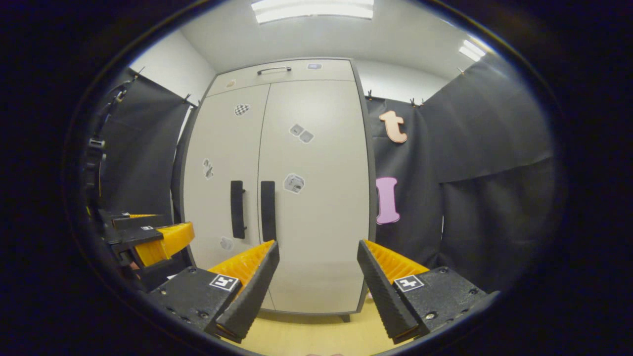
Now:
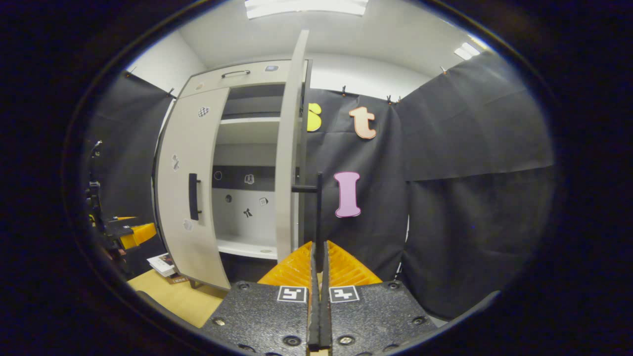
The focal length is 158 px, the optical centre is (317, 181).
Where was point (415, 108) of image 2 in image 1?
[439, 110]
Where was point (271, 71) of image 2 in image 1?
[314, 69]
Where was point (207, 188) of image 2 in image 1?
[254, 199]
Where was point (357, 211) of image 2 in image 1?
[396, 217]
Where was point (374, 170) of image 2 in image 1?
[409, 174]
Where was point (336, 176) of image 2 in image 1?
[376, 182]
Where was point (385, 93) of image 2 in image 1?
[408, 96]
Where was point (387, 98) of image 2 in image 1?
[411, 101]
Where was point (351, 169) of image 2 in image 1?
[388, 174]
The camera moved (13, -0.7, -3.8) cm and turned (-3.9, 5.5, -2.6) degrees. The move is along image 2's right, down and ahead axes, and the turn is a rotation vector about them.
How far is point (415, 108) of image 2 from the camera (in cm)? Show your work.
Same point in image 1: (439, 110)
Lens distortion: too large to triangulate
Depth ≈ 77.1 cm
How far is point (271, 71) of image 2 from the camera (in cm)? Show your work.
Same point in image 1: (314, 69)
Lens distortion: too large to triangulate
Depth ≈ 38.5 cm
